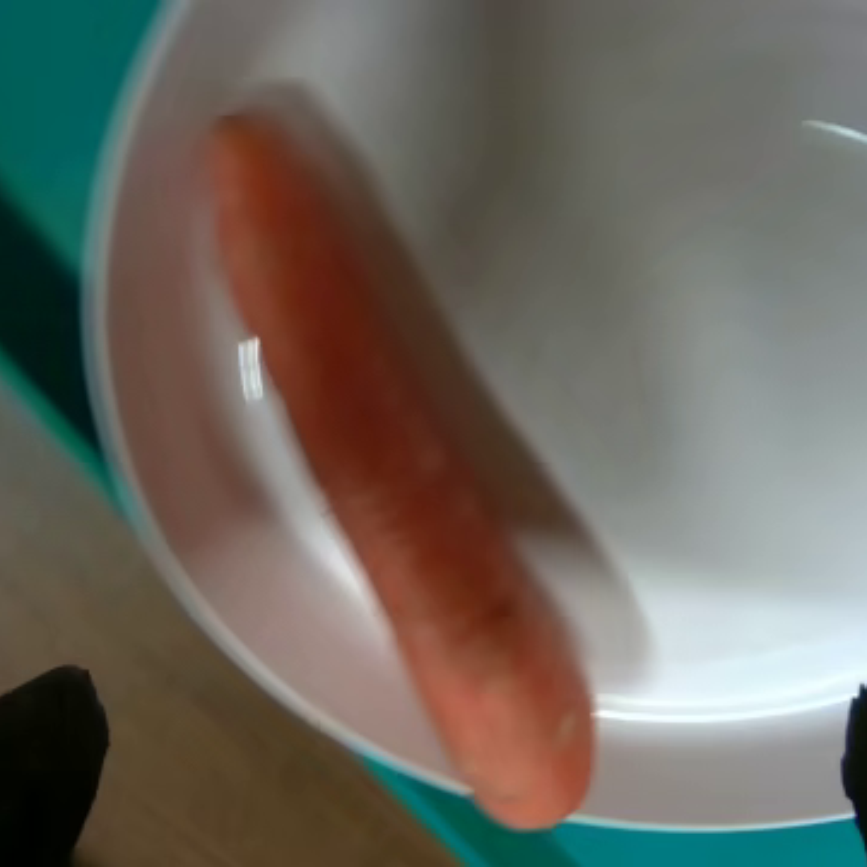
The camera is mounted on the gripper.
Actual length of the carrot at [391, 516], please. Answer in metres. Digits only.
0.129
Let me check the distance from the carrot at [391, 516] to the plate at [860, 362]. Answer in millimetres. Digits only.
80
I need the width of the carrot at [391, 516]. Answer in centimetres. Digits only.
2.2
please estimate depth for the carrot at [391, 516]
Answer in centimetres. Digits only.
12.2
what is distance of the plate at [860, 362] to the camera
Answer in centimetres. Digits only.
12.6
